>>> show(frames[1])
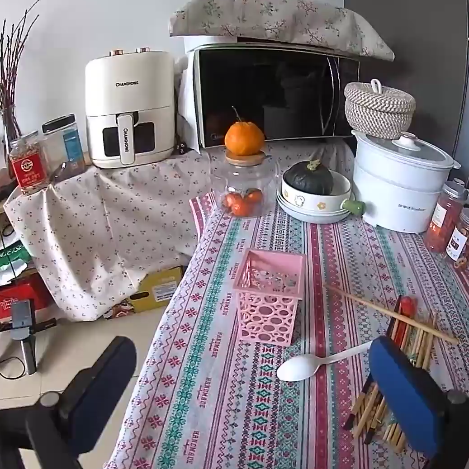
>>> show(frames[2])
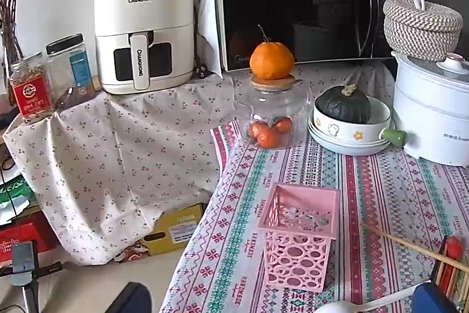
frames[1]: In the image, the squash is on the right.
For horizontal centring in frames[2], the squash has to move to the left.
